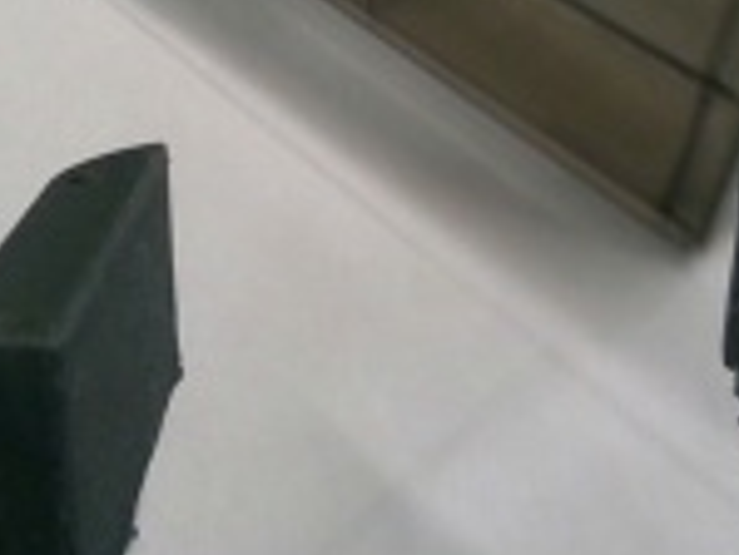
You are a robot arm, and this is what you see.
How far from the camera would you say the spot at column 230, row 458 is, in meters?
0.160 meters

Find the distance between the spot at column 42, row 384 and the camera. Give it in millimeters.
71 millimeters

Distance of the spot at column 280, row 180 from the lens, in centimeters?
19.1 centimeters

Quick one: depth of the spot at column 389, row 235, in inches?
7.2 inches

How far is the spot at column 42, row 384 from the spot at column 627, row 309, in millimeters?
123 millimeters

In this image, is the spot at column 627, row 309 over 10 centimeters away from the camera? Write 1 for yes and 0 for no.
1

